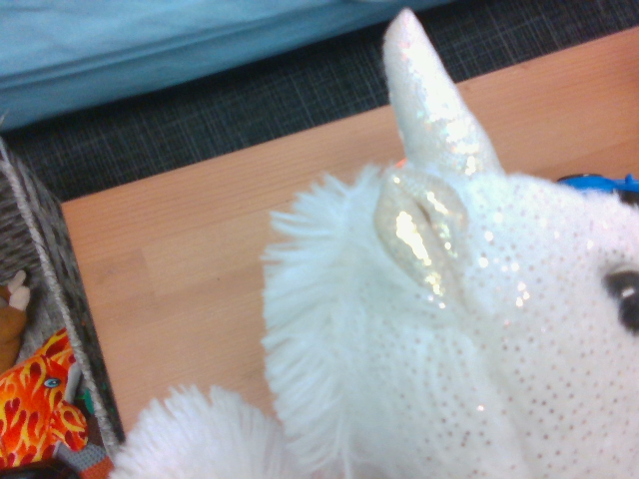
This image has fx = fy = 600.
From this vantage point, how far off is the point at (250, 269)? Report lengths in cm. approximately 39.4 centimetres
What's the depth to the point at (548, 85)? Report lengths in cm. approximately 43.5 centimetres
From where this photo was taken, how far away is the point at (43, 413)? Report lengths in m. approximately 0.643 metres
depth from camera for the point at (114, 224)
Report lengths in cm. approximately 39.7 centimetres
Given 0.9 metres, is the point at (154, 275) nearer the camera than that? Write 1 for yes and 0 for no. 1
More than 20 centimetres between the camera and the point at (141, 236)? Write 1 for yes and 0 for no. 1
